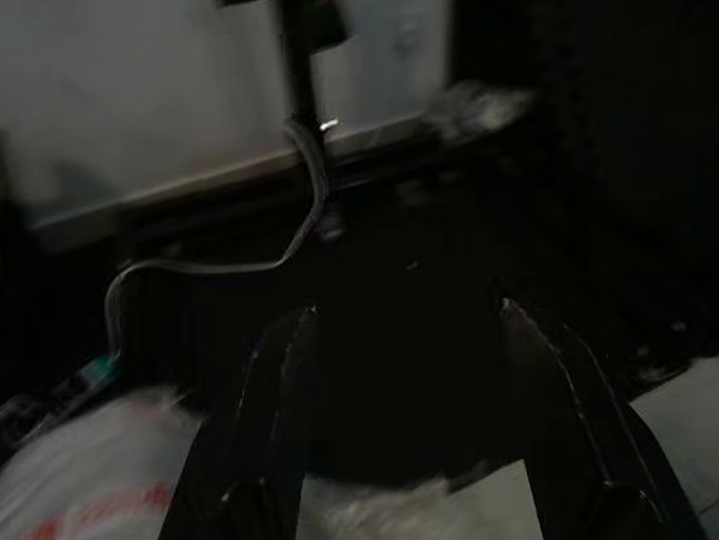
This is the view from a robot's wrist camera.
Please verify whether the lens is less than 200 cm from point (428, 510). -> Yes.
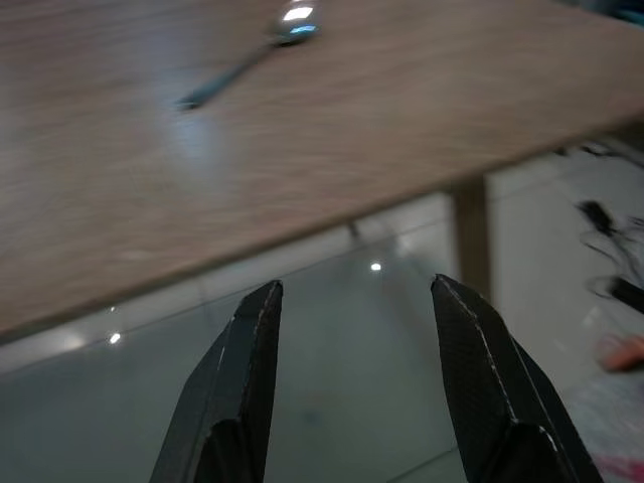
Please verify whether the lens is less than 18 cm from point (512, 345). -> Yes.
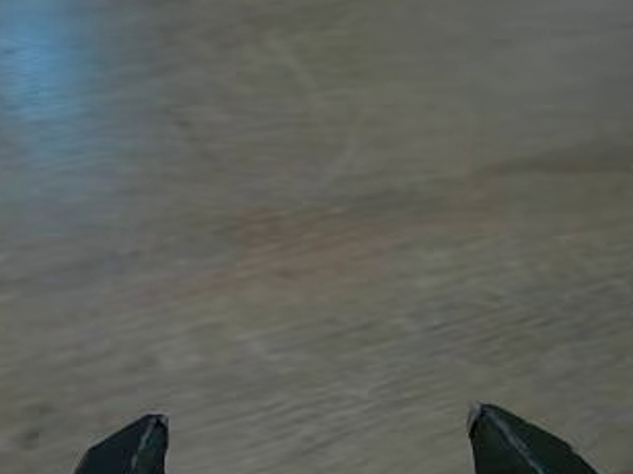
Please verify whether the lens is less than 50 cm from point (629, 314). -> Yes.
